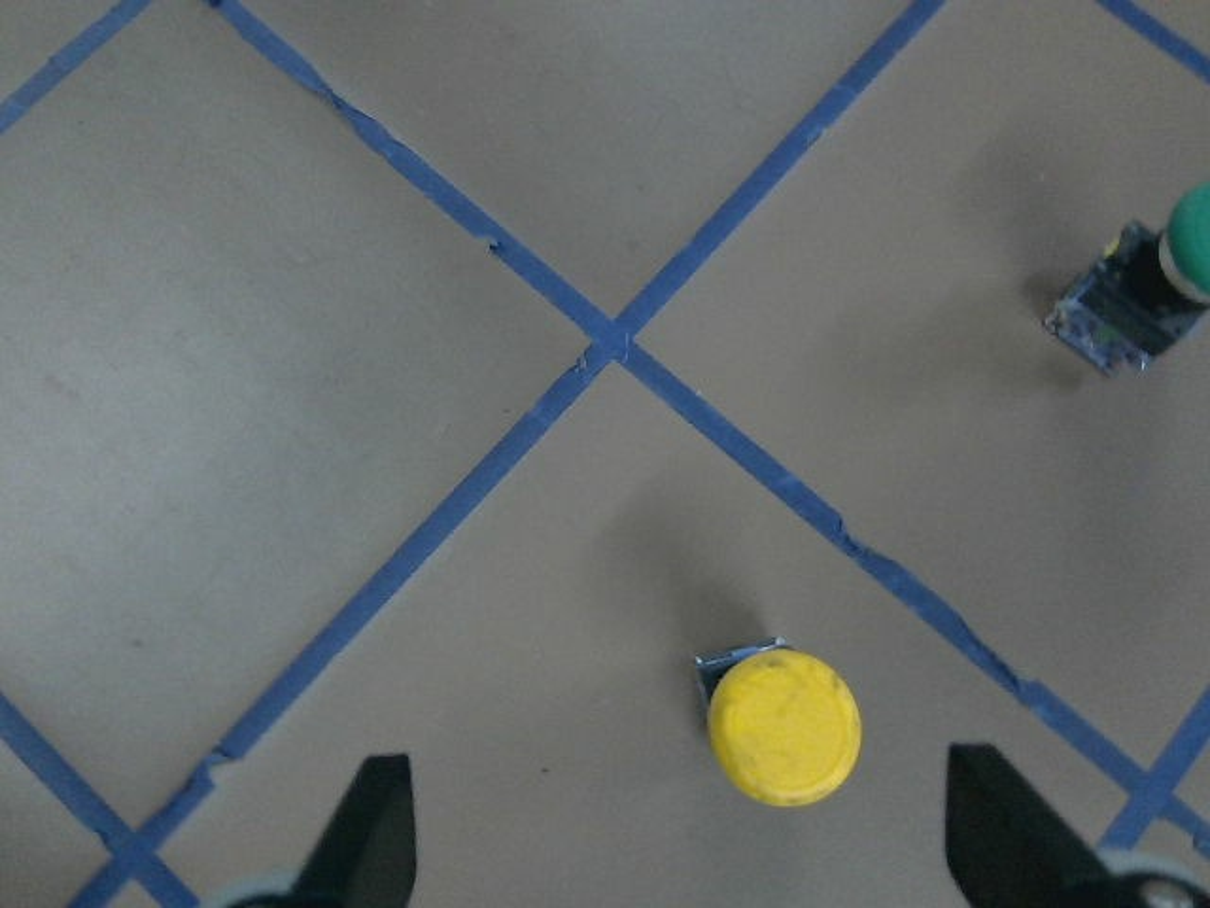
Edge to edge, how wide is the small yellow-capped push-button (inches)? -> 1.6
